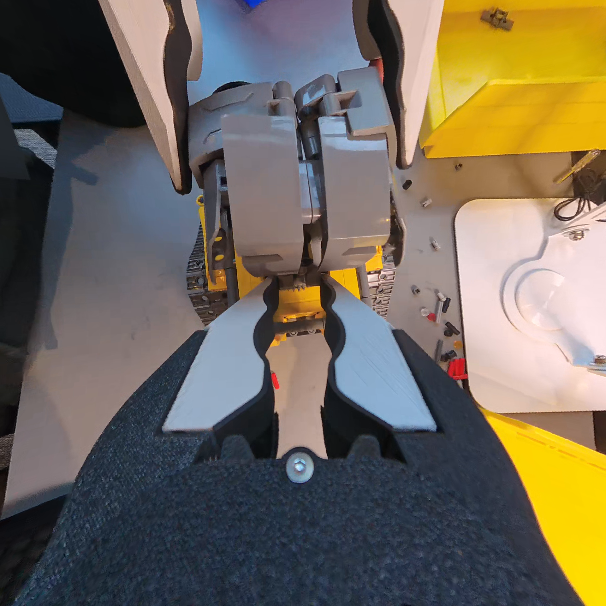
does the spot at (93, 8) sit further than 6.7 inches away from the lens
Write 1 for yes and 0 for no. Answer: 1
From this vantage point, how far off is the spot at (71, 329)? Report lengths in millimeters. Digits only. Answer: 261
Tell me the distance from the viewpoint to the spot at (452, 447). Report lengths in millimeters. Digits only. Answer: 59
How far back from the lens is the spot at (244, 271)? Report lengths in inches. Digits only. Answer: 6.0
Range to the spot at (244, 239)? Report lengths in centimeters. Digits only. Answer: 8.8
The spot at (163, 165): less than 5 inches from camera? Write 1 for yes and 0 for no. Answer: 0
